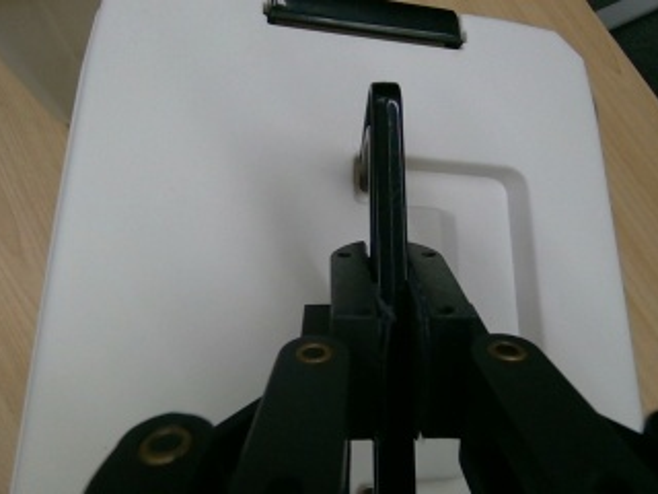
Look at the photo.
### How far from the camera would you say the spot at (418, 363) is? Use inches. Just the number.
3.1

### I want to know how far the black handle at (383, 194) is from the camera. Use inches. Just the number.
3.7

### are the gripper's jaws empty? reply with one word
no

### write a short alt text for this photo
robot gripper holding a thin dark object

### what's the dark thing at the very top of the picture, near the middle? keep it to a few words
a black bar, maybe a handle

